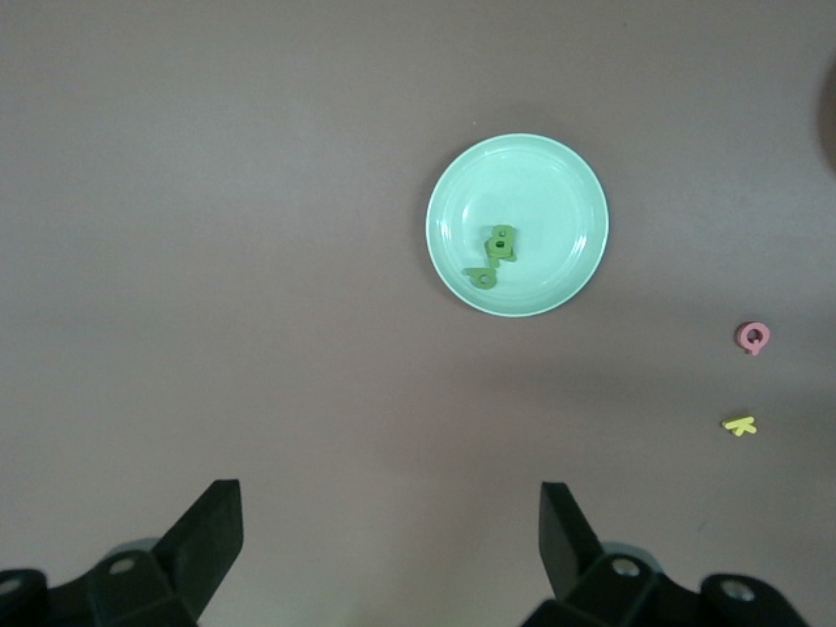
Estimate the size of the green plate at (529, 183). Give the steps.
True span ~ 20.0 cm
Edges: (426, 225), (608, 225)
Span in pixels = 608 - 426 = 182 px
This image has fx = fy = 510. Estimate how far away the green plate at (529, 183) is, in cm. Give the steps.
Distance from the camera = focal length * true span / span in pixels = 510 * 20.0 / 182 = 56.0 cm
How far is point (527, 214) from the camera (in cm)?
57.7
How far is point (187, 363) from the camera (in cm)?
63.5
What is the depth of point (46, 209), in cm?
60.9
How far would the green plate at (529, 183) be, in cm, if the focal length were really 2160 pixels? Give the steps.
Distance from the camera = focal length * true span / span in pixels = 2160 * 20.0 / 182 = 237.4 cm
